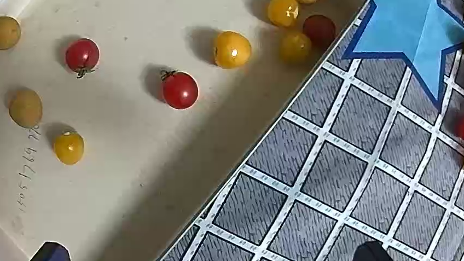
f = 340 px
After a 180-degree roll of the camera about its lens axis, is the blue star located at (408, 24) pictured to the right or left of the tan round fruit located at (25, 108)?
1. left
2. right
1
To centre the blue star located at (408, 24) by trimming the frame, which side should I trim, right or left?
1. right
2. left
2
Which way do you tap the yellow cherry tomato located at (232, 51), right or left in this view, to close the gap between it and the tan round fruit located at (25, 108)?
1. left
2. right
1
